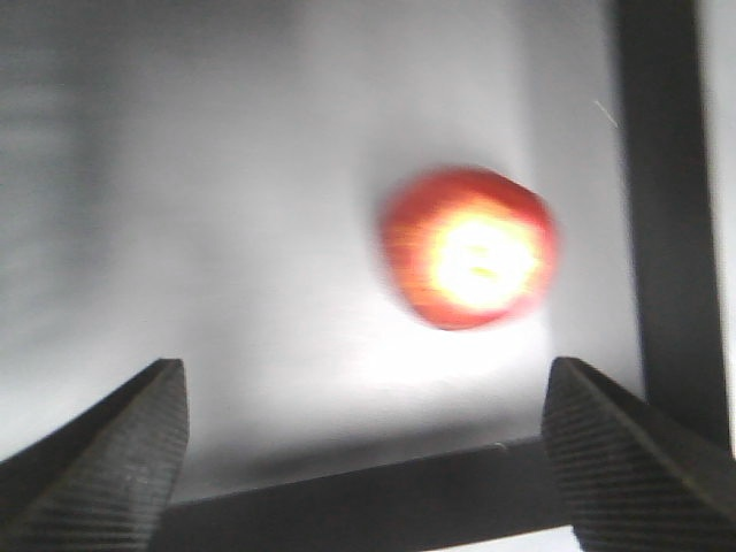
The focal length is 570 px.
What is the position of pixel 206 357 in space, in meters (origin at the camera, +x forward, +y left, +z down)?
(0.293, 0.086, 0.049)

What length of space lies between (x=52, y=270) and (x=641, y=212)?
0.950ft

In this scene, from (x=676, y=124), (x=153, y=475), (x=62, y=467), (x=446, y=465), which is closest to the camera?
(x=62, y=467)

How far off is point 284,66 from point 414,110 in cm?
6.5

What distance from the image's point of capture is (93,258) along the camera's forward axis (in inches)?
11.11

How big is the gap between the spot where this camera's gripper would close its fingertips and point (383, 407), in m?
0.185

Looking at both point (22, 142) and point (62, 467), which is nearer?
point (62, 467)

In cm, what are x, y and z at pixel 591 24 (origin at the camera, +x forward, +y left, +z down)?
(26.8, -10.1, -11.1)

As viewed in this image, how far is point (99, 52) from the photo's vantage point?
0.265m

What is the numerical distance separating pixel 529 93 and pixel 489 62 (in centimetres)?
2.4

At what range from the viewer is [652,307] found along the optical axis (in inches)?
11.12

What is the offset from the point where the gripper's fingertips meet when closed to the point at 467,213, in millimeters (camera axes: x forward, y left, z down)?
(93, -35, -48)

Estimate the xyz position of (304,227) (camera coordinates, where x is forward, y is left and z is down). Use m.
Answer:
(0.282, 0.035, -0.017)

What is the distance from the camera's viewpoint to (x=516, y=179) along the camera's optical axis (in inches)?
11.02

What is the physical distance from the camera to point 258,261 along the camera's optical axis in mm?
284

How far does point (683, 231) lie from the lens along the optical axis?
0.249m

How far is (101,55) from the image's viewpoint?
26.6cm

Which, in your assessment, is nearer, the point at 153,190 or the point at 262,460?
the point at 153,190

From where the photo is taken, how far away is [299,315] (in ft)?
0.950

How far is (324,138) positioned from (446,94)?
0.203ft

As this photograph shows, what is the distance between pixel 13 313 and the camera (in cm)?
28.6

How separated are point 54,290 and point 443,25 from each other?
0.229 meters

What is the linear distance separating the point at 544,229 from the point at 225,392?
18.1cm

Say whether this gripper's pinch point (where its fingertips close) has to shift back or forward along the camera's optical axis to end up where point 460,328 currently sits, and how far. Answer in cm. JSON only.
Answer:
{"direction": "forward", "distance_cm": 11.0}

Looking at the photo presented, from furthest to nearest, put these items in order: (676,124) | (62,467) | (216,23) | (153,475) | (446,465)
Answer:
1. (446,465)
2. (216,23)
3. (676,124)
4. (153,475)
5. (62,467)

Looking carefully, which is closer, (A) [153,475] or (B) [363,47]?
(A) [153,475]

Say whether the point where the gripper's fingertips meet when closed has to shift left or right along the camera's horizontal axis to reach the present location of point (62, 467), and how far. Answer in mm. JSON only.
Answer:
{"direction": "left", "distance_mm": 42}
